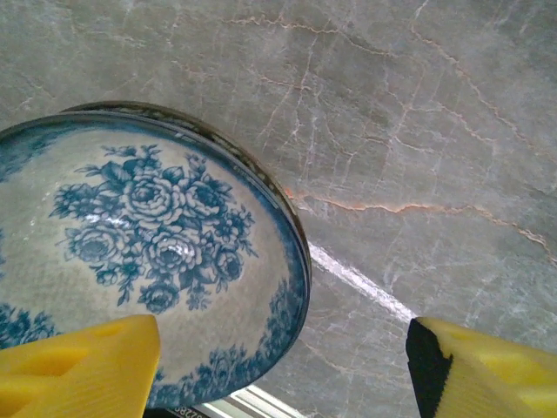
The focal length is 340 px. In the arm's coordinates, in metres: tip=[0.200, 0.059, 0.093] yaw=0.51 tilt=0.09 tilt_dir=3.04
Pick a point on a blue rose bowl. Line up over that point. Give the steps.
Blue rose bowl: at (139, 262)
Spot straight below the gripper: (284, 281)
Error right in the image ≈ -0.068 m
Error up in the image ≈ -0.013 m (measured in the arm's xy plane; from this camera angle, the point appears above the landing spot)
Image right, in the arm's axes = (cos(yaw), sin(yaw)) = (cos(0.51), sin(0.51)) = (0.873, 0.488)
Image up, in the arm's axes = (-sin(yaw), cos(yaw)) = (-0.488, 0.873)
Move = error right * image right + error up * image up = -0.068 * (0.873, 0.488) + (-0.013) * (-0.488, 0.873) = (-0.053, -0.045) m
New position = tip + move = (0.200, 0.059) + (-0.053, -0.045) = (0.147, 0.014) m
Distance to move = sqrt((-0.053)^2 + (-0.045)^2) = 0.070 m
Lined up to begin with (within 0.02 m)? 0.070 >= 0.02, so no
